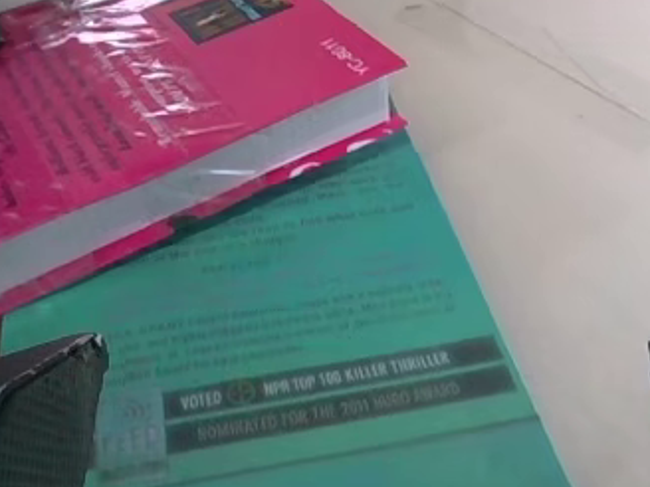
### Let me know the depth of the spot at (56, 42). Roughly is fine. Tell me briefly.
I'd estimate 14 in.

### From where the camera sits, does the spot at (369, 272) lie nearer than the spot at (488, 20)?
yep

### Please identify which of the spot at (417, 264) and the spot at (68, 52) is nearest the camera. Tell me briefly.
The spot at (417, 264), by the look of it.

